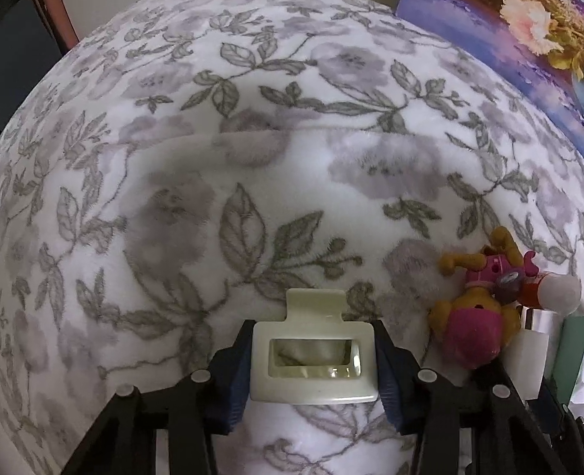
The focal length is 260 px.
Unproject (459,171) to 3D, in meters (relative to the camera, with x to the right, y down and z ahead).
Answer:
(0.113, -0.047, 0.148)

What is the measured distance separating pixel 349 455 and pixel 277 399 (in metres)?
0.063

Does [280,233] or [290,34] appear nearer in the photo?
[280,233]

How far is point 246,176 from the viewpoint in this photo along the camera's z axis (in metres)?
0.146

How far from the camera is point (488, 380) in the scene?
94mm

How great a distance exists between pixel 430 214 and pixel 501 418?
0.395 ft

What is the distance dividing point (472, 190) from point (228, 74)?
0.201 m

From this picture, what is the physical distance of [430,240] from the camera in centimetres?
13.6

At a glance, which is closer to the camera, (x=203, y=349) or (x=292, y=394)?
(x=292, y=394)

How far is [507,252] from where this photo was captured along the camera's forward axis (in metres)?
0.106

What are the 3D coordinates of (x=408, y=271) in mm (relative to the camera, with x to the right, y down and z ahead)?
(62, 18, 130)

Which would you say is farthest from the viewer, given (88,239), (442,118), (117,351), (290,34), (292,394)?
(290,34)

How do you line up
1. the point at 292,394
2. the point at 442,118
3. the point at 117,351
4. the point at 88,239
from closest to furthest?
the point at 292,394, the point at 117,351, the point at 88,239, the point at 442,118

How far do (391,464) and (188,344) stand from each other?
13.2 centimetres

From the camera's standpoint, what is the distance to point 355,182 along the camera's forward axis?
0.146 metres

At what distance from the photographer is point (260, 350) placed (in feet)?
0.327

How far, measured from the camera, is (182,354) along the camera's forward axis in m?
0.118

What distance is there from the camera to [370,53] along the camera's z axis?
0.189 metres

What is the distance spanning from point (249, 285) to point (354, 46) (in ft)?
0.740

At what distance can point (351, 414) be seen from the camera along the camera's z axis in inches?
4.26

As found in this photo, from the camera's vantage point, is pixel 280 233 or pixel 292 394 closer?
pixel 292 394

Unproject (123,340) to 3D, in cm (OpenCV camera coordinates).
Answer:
(-9.8, 5.6, 11.9)

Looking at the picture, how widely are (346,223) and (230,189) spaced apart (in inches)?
2.64
